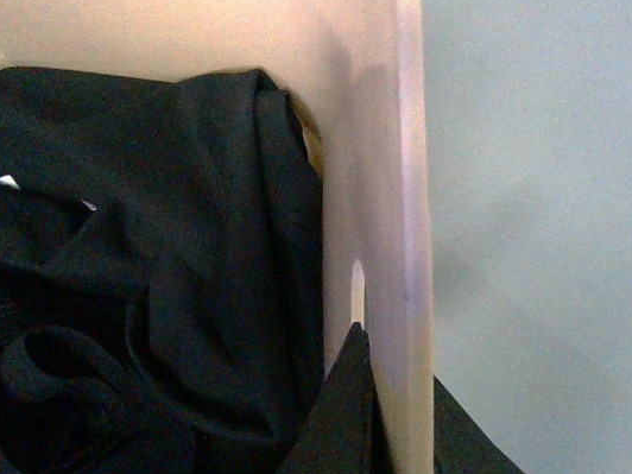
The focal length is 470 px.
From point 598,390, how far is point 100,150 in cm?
34.1

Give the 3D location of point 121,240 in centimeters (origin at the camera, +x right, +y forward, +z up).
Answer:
(-8.6, 21.1, -0.2)

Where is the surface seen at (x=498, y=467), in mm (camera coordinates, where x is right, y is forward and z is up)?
(25, 64, -31)

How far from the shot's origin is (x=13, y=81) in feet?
0.71

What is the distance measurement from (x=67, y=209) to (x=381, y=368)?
0.20m

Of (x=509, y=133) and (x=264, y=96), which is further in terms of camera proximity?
(x=509, y=133)

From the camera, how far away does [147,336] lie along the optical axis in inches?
8.08

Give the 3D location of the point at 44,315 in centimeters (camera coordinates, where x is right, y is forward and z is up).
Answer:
(-12.4, 21.6, -3.6)

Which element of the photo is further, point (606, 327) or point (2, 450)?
point (606, 327)

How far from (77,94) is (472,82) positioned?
24.9cm

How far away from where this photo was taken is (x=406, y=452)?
0.224 feet

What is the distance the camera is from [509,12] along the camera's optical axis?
1.076 feet

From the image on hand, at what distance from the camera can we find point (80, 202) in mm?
223

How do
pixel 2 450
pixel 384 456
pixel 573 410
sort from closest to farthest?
pixel 384 456
pixel 2 450
pixel 573 410

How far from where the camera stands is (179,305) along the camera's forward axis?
19.6cm

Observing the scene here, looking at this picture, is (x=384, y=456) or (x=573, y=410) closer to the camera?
(x=384, y=456)

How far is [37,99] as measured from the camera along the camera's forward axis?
0.21 metres

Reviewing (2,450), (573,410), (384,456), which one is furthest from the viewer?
(573,410)

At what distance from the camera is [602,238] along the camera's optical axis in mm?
324

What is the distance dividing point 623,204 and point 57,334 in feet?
1.16

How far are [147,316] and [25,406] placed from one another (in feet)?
0.20

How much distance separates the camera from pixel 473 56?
1.075 ft

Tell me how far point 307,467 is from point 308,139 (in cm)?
15.5
